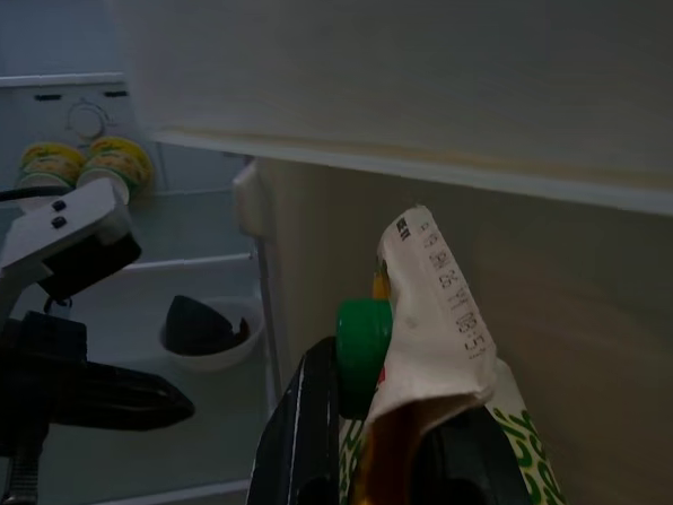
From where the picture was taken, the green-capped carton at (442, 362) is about 0.07 metres away.
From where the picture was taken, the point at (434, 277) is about 0.08 metres away.
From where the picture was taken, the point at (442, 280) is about 0.08 metres away.
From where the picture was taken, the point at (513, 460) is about 0.07 metres away.
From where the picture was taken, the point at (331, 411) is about 0.07 metres away.
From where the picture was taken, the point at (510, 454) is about 0.07 metres away.
